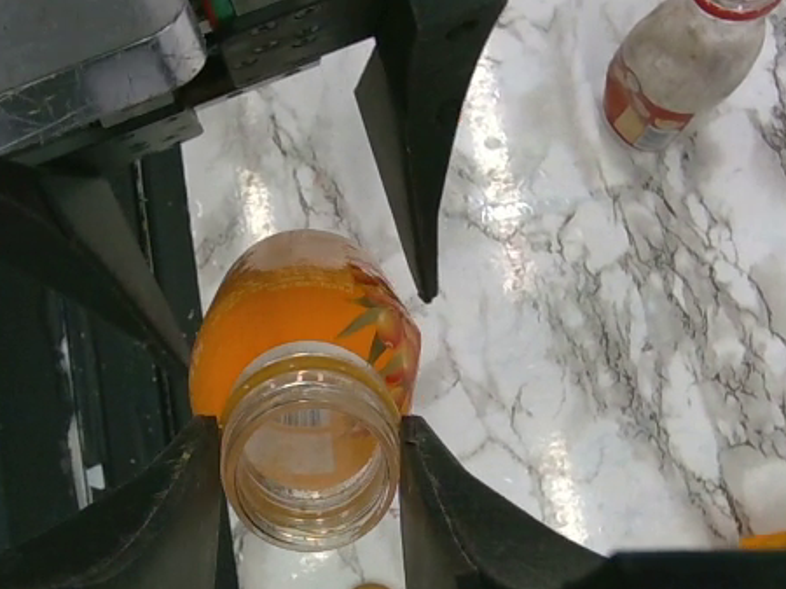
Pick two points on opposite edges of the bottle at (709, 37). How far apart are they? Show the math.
Actual size ≈ 5.3 cm
Edge pixels: (665, 0), (748, 70)
Apparent size = √((748 - 665)² + (70 - 0)²) = 109 px
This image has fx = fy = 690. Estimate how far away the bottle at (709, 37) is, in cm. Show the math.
Distance = focal length × actual size / apparent size = 690 × 5.3 / 109 = 33.6 cm
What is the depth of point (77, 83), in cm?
9.3
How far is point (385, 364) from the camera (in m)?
0.160
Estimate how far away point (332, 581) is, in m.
0.435
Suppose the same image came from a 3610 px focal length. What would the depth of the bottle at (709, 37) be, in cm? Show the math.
Distance = focal length × actual size / apparent size = 3610 × 5.3 / 109 = 175.5 cm
